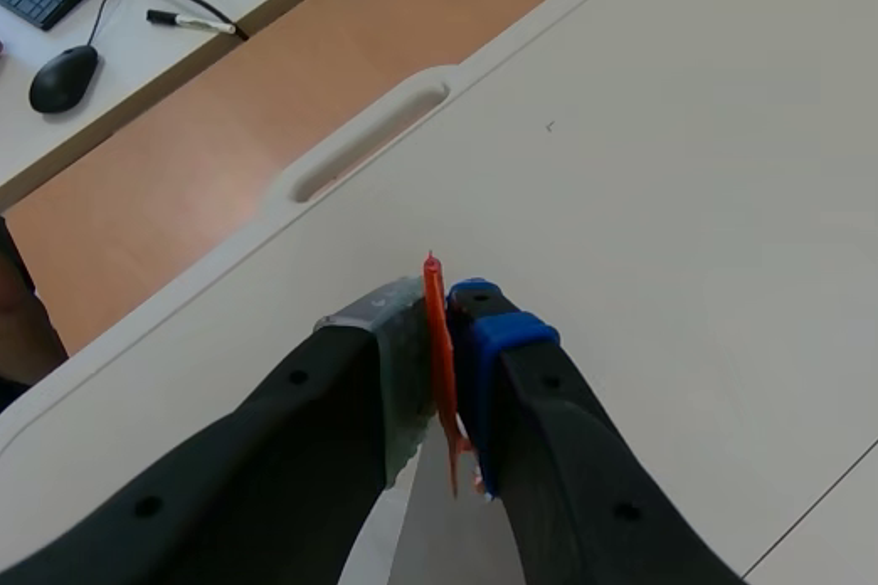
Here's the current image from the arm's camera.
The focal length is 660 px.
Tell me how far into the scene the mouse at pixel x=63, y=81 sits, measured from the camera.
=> Approximately 75 centimeters
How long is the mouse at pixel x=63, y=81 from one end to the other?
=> Approximately 10 centimeters
